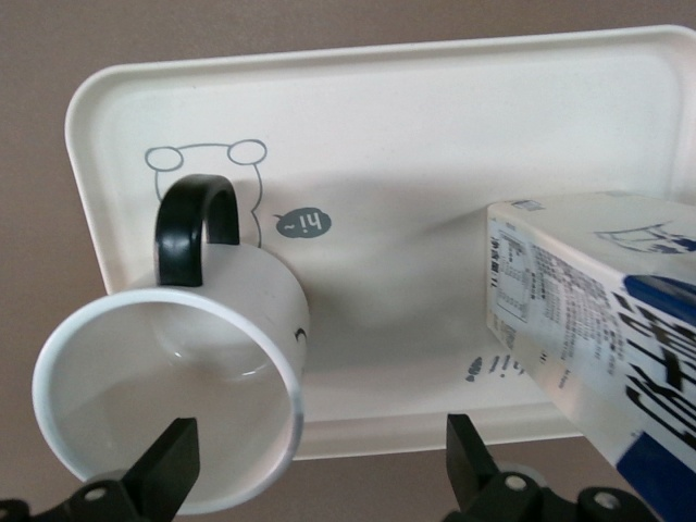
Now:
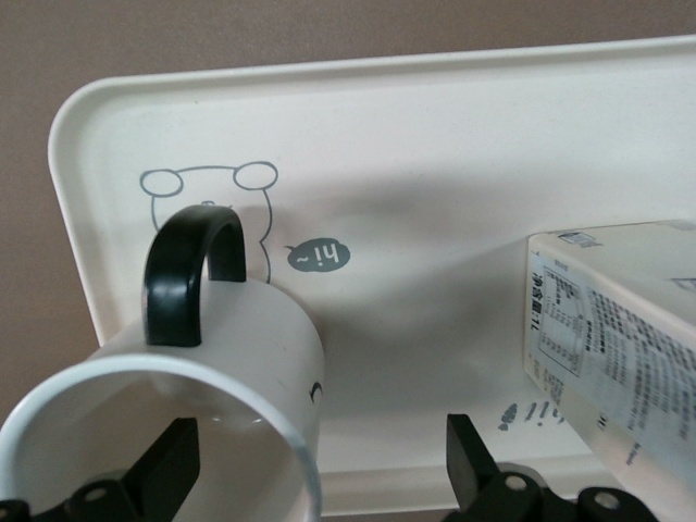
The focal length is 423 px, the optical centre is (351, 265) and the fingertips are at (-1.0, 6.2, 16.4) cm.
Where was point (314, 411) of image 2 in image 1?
[299, 349]
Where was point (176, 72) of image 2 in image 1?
[176, 60]
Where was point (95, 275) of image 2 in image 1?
[106, 241]
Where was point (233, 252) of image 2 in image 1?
[228, 217]
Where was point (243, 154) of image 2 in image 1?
[235, 133]
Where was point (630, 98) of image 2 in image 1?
[572, 83]
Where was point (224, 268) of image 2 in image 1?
[220, 231]
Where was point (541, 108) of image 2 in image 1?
[495, 91]
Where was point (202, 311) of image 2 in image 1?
[203, 262]
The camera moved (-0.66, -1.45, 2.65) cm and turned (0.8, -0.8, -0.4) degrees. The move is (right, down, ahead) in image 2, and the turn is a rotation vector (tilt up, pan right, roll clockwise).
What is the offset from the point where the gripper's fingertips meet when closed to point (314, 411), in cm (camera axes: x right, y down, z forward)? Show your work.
Same point in image 1: (299, 349)
Lens distortion: small
With the camera's turn undone = (299, 349) rotated by (-0.8, 0.8, 0.4) degrees = (304, 355)
Parallax in y = 355 - 411 = -56 px
Pixels from centre = 355 - 265 = 90 px
Depth = (focal length · move down - pixels from centre · move ahead) / parallax = (423 · (-1.45) - 90 · 2.65) / (-56) = (-613.35 - 238.5) / (-56) = -851.85 / (-56) = 15.2 cm
Right of the camera = (x - centre x) · depth / focal length = (314 - 351) · 15.2 / 423 = -1.3 cm
Down from the camera = (y - centre y) · depth / focal length = (411 - 265) · 15.2 / 423 = 5.2 cm
From the fingertips = (right, down, depth) - fingertips = (-1.3, 5.2, 15.2) - (-1.0, 6.2, 16.4) = (-0.3, -1.0, -1.2) cm
Would the fingertips close on that exact spot? maybe
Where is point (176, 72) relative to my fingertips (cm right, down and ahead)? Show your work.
Same point in image 1: (176, 60)
Lens distortion: small
With the camera's turn undone = (176, 60) rotated by (-0.8, 0.8, 0.4) degrees = (185, 67)
Parallax in x = 185 - 176 = 9 px, too small to triangulate
Estimated depth ≈ 17.1 cm
Right of the camera = (x - centre x) · depth / focal length = (176 - 351) · 17.1 / 423 = -7.1 cm
Down from the camera = (y - centre y) · depth / focal length = (72 - 265) · 17.1 / 423 = -7.8 cm
From the fingertips = (right, down, depth) - fingertips = (-7.1, -7.8, 17.1) - (-1.0, 6.2, 16.4) = (-6.1, -14.0, 0.7) cm
Would the fingertips close on that exact spot? no
